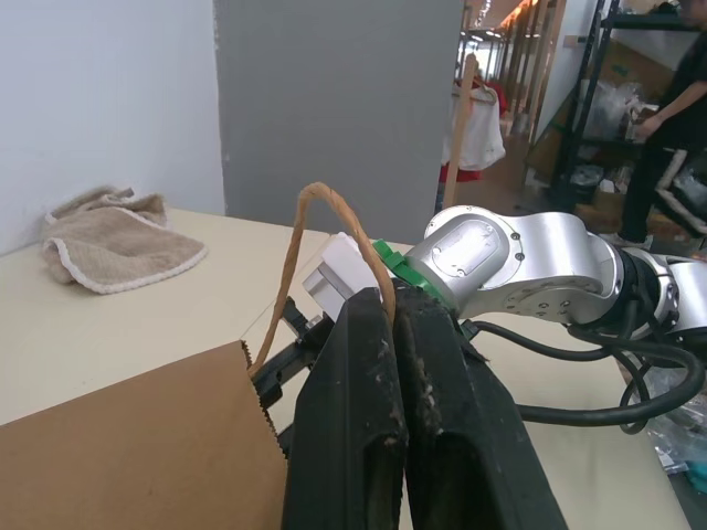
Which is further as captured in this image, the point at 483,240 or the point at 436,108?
the point at 436,108

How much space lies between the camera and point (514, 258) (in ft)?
0.800

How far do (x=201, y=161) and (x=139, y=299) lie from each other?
484 mm

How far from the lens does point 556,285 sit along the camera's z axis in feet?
0.792

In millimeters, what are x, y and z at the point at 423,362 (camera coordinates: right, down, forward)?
(10, 14, 64)

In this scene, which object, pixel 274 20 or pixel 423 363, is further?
pixel 274 20

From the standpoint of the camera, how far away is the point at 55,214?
1.968 feet

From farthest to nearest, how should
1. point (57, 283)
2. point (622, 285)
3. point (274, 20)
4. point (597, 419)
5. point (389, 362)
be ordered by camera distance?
point (274, 20) → point (57, 283) → point (622, 285) → point (597, 419) → point (389, 362)

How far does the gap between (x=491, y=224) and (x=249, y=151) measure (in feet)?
2.677

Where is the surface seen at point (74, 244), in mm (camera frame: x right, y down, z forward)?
(-335, -27, 518)

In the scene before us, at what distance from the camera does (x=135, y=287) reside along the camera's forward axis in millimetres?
519

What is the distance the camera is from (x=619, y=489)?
30.7 cm

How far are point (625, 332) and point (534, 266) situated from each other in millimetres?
80

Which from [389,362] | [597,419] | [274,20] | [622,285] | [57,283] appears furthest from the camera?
[274,20]

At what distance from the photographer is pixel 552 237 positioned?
0.245 metres

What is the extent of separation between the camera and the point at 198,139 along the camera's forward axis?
87.6 cm

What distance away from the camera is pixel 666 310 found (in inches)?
10.29

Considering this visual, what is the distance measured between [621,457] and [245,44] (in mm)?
908

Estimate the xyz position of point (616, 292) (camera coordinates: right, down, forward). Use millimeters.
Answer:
(155, 15, 256)

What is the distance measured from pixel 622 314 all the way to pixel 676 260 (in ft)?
0.183

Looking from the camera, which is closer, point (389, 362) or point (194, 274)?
point (389, 362)

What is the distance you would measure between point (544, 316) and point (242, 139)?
2.741 ft

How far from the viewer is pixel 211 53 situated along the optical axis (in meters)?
0.858
